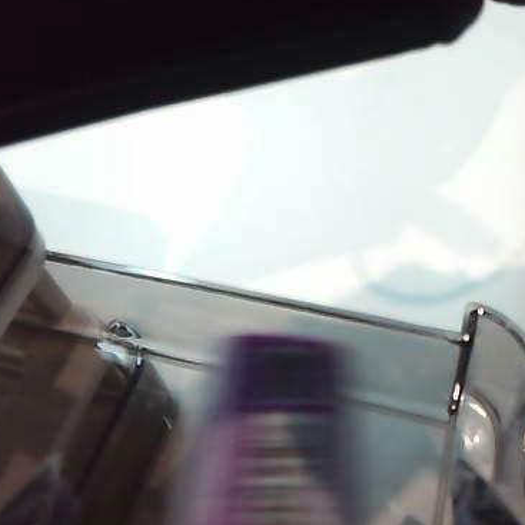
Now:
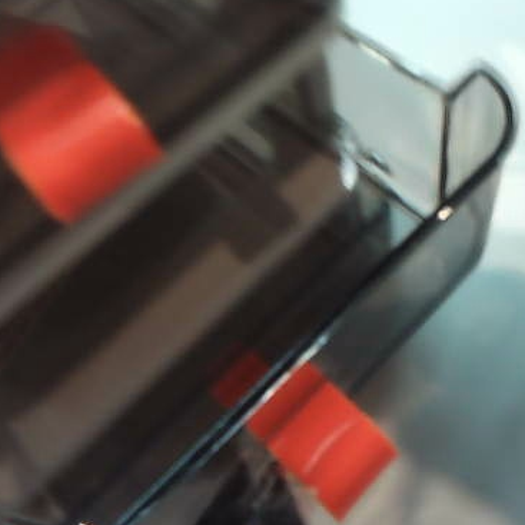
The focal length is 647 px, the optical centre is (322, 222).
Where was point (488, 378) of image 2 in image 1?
[199, 448]
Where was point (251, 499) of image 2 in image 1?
on the gripper
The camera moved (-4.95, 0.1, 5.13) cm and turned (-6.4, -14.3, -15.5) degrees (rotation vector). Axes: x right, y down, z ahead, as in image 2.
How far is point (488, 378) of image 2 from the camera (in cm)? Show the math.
Same point in image 1: (199, 448)
Lens distortion: small
With the camera's turn undone = (199, 448) rotated by (6.4, 14.3, 15.5) degrees = (318, 348)
Shift in x = 318 - 488 = -170 px
Pixels from centre = 318 - 322 = -4 px
Depth = (focal length * move right - pixels from centre * move ahead) / shift = (647 * (-4.95) - (-4) * 5.13) / (-170) = (-3202.65 - (-20.52)) / (-170) = -3182.13 / (-170) = 18.7 cm
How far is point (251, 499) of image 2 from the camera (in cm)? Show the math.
Same point in image 1: it moves with the camera, so can't triangulate
Depth ~ 8.6 cm
